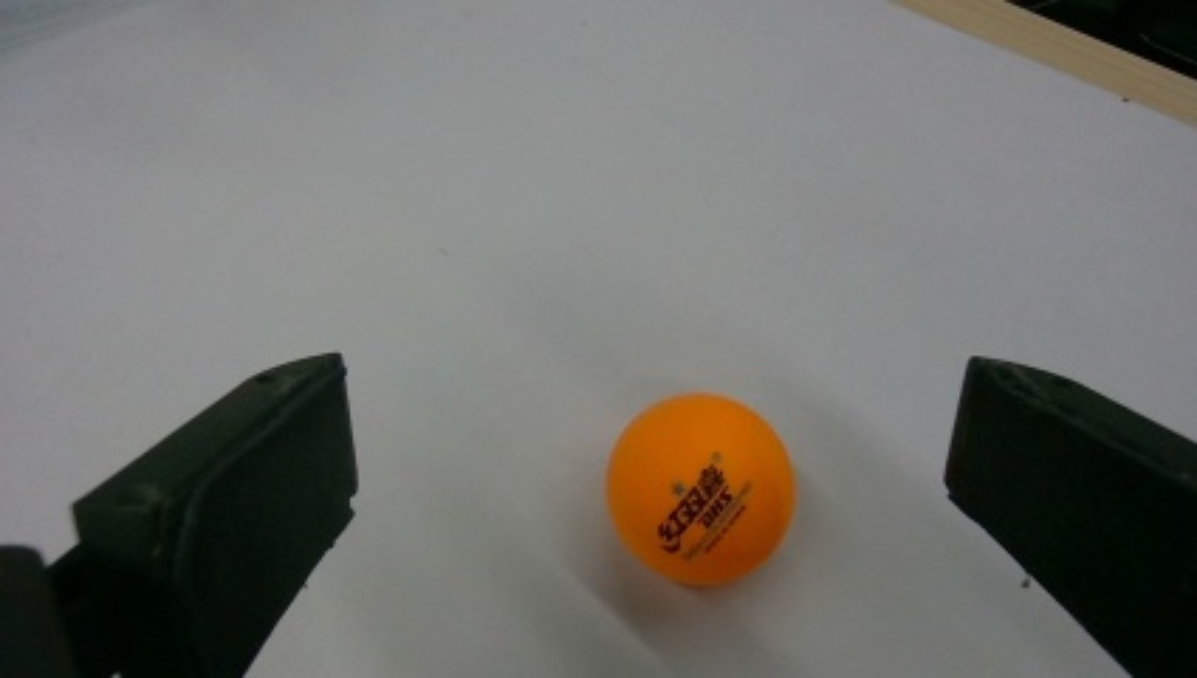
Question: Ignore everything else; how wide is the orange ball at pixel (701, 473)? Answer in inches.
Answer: 1.4 inches

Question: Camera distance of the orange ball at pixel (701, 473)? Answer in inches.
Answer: 4.5 inches

